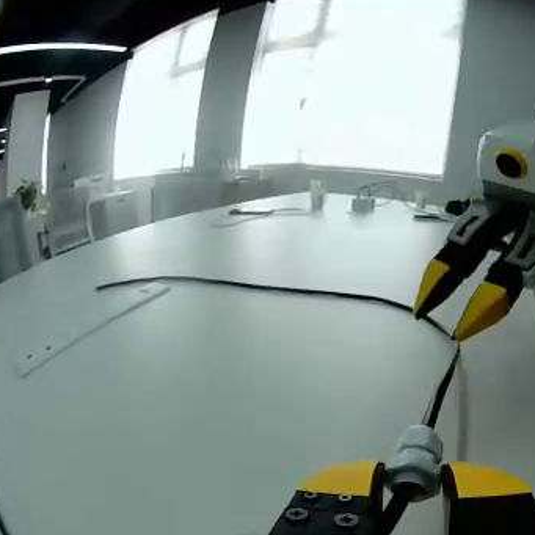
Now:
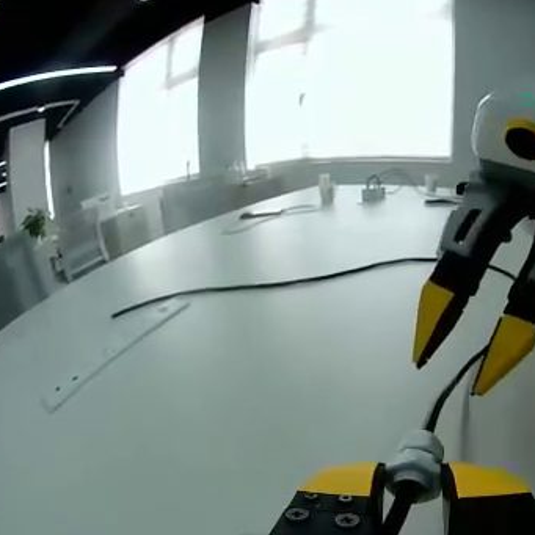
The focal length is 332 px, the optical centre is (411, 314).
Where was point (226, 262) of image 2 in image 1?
[211, 254]
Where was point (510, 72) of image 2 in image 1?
[510, 98]
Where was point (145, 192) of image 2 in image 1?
[137, 178]
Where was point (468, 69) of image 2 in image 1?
[469, 91]
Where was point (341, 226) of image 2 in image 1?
[328, 233]
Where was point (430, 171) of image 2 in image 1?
[421, 188]
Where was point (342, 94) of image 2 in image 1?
[343, 103]
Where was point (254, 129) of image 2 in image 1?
[252, 128]
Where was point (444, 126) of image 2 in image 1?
[440, 145]
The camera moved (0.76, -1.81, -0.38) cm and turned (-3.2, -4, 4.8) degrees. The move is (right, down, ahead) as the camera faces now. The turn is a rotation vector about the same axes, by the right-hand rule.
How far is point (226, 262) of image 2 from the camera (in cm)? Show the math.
In image 1: (211, 254)
Lens distortion: too large to triangulate
Depth ≈ 63.0 cm
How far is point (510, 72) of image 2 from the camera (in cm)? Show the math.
In image 1: (510, 98)
Lens distortion: too large to triangulate
Depth ≈ 174.9 cm
